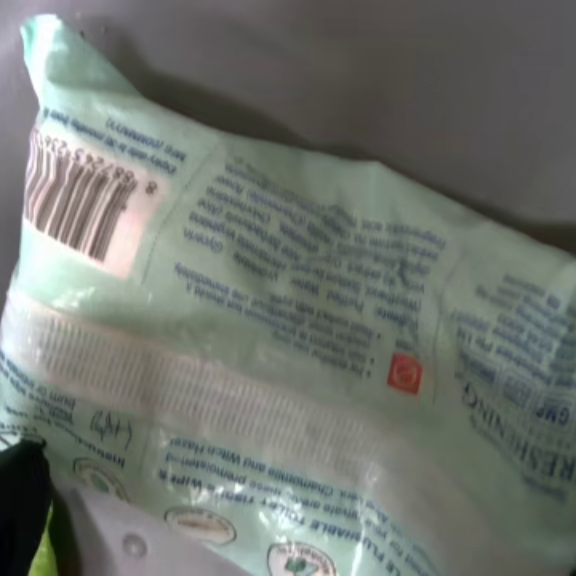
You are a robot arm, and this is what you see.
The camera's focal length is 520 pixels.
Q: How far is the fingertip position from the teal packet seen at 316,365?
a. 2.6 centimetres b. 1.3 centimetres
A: a
